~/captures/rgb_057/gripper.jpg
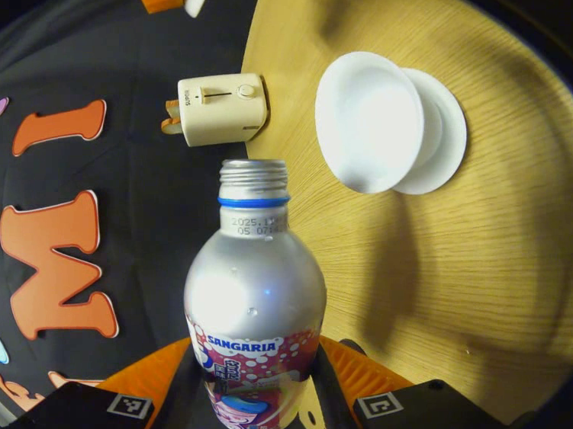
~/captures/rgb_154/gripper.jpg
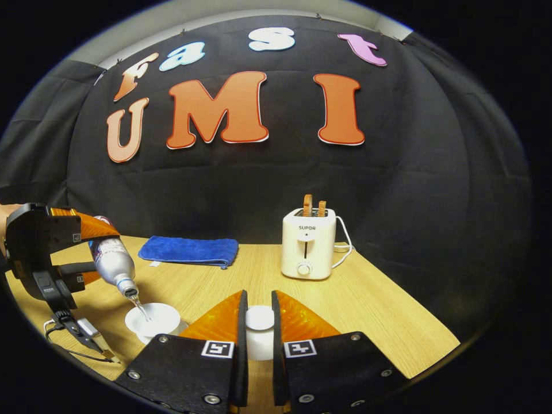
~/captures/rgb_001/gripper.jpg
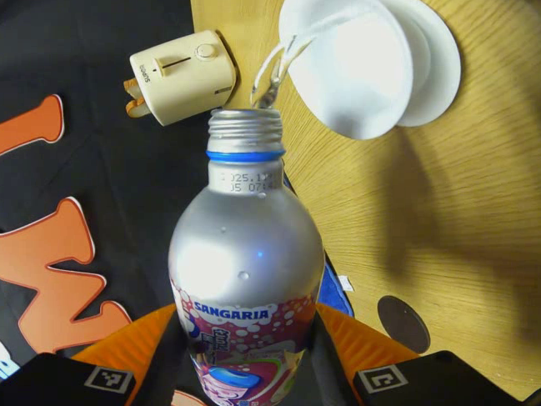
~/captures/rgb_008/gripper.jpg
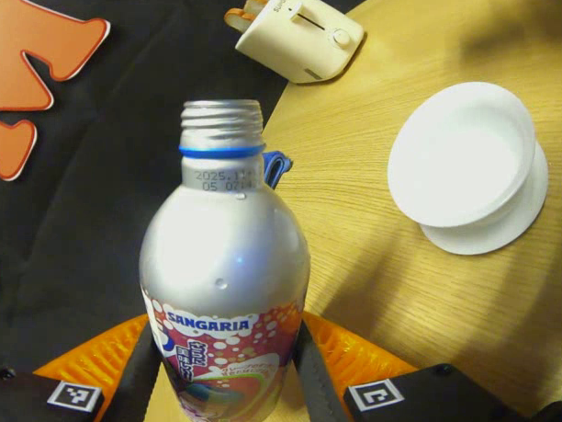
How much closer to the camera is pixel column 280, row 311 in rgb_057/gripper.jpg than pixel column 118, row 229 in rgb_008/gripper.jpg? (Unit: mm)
391
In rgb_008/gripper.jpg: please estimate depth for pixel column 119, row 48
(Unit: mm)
386
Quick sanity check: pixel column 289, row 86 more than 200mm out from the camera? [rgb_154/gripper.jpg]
yes
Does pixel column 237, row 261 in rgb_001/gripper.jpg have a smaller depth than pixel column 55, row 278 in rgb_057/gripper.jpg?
yes
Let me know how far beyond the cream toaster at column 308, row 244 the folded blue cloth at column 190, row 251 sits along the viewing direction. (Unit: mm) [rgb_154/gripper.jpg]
137
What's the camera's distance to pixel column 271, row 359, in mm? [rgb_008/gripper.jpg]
105
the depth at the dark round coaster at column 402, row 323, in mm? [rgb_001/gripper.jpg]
247
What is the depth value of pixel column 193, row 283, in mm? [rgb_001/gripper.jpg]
88
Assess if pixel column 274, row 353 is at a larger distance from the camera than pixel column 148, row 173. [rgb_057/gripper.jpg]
no
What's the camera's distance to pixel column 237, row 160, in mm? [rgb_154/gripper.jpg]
577
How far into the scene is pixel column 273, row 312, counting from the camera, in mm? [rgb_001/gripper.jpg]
90
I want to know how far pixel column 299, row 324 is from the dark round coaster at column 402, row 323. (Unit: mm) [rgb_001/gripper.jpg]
222
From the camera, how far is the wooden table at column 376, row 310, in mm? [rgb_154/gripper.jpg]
262
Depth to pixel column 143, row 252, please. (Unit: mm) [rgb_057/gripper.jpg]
446
